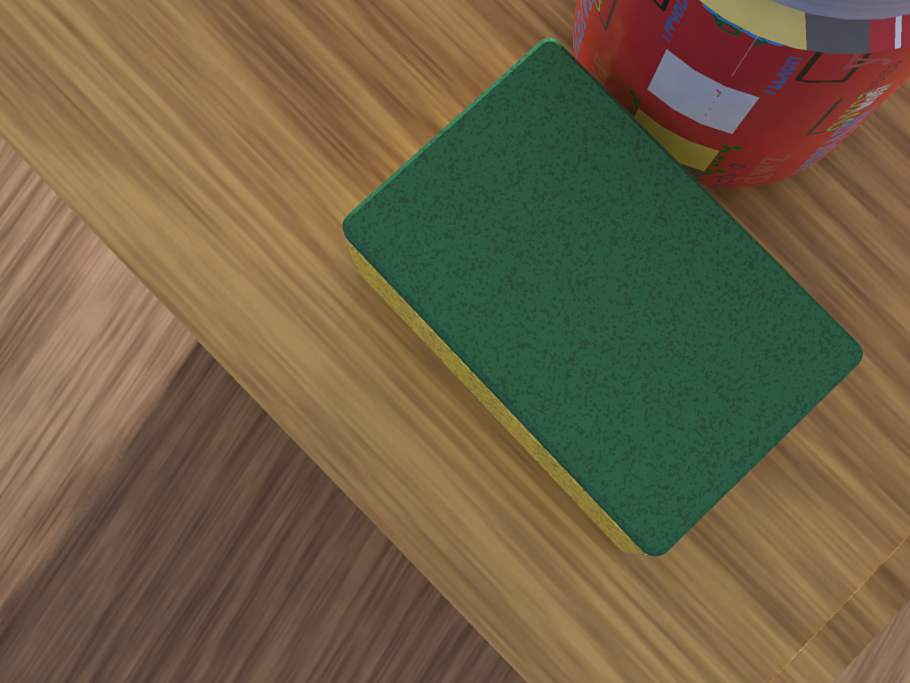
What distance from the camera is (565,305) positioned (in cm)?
24.0

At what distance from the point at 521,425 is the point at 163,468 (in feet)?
2.05

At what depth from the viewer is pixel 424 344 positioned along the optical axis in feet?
0.91

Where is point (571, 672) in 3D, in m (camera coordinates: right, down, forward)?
(0.025, 0.072, 0.267)

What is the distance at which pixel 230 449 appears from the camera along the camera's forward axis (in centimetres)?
83.0

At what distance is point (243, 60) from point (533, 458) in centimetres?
11.4

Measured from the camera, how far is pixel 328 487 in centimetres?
82.7

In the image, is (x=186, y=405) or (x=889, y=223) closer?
(x=889, y=223)

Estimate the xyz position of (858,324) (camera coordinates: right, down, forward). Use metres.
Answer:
(0.092, -0.004, 0.279)

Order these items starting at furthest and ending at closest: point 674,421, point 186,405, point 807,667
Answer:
point 186,405
point 807,667
point 674,421

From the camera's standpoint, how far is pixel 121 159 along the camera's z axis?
0.927ft

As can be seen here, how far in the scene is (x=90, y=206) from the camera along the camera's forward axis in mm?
281

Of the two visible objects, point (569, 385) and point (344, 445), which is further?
point (344, 445)

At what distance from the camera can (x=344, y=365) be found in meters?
0.28

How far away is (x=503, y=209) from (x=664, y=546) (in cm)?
7.2

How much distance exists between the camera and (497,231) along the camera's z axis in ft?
0.79

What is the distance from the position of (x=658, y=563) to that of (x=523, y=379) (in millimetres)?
62

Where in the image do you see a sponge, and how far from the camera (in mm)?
(597, 300), 240 mm
